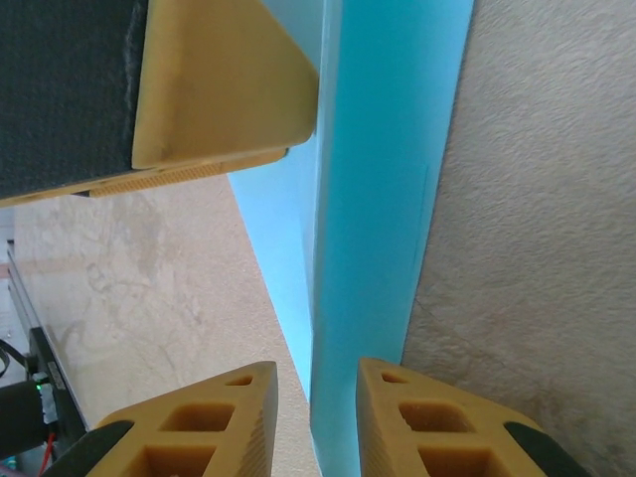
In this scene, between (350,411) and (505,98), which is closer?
(505,98)

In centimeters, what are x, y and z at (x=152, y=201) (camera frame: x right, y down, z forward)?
(-8.2, -1.8, 19.7)

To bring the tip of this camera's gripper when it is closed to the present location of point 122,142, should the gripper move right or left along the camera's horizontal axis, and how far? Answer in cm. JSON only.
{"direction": "left", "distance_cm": 2.7}

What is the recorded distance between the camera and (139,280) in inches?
8.55

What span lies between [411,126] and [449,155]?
0.035 feet

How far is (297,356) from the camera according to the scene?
4.97 inches

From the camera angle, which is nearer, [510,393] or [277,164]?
[510,393]

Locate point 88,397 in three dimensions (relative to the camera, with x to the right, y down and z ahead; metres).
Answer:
(-0.184, 0.130, 0.314)

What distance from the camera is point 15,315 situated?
0.545m

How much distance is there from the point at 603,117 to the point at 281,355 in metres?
0.108

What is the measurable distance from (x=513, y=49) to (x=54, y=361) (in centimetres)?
47.4

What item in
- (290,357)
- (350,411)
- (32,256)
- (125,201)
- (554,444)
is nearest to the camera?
(554,444)

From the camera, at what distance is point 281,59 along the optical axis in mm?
69

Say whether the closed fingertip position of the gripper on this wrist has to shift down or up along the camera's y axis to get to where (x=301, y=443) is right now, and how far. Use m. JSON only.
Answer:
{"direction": "down", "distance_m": 0.034}

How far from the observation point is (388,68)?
8.8 centimetres

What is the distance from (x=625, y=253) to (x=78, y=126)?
8.6 centimetres

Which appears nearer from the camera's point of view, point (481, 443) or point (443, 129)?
point (481, 443)

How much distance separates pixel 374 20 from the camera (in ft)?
0.287

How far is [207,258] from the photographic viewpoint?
163mm

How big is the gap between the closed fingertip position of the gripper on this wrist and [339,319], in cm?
1.6

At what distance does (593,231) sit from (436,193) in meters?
0.031

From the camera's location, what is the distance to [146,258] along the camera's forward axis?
8.19 inches

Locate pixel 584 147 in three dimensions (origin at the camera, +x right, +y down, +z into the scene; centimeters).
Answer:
(4.7, -1.5, 6.8)

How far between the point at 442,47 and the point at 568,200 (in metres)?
0.040

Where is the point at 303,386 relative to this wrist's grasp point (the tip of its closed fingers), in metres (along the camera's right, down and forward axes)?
(-0.005, 0.014, 0.032)

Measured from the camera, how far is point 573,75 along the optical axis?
0.223 feet

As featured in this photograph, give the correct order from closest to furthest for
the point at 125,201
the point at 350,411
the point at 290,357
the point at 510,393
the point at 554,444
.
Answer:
the point at 554,444 → the point at 510,393 → the point at 350,411 → the point at 290,357 → the point at 125,201
